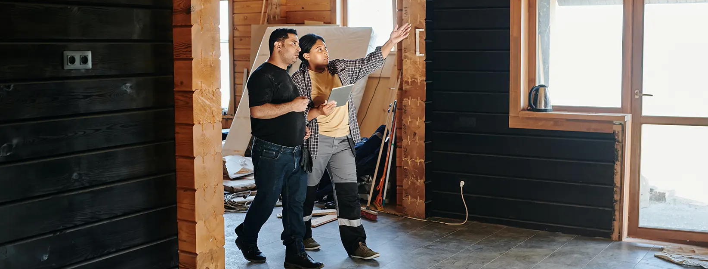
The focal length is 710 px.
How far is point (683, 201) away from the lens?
471 cm

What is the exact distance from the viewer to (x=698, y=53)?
454cm

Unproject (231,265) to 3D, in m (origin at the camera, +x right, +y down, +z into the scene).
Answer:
(-0.74, 0.79, 4.25)

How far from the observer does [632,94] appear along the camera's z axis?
4.74 m

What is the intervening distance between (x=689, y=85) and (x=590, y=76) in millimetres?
629

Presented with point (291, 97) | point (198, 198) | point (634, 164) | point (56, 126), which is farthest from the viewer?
point (634, 164)

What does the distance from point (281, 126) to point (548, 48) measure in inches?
86.2

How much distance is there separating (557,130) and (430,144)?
0.99 meters

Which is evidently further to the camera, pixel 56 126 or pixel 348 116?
pixel 348 116

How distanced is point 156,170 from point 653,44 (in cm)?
329

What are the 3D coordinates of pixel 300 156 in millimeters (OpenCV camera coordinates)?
(-315, 131, 4125)

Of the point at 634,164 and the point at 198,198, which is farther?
the point at 634,164

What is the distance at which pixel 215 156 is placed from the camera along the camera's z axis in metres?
3.46

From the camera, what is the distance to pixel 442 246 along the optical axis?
464cm

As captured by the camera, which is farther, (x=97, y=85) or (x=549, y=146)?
(x=549, y=146)

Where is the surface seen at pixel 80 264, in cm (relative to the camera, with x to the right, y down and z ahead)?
(-116, 55, 299)

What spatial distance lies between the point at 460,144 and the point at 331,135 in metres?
1.49

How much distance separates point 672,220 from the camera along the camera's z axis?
475 cm

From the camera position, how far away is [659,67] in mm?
4661

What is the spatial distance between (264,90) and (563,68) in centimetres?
228

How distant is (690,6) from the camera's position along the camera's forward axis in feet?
14.8

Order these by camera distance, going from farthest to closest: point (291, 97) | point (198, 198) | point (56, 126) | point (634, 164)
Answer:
point (634, 164)
point (291, 97)
point (198, 198)
point (56, 126)

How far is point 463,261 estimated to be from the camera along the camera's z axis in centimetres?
431
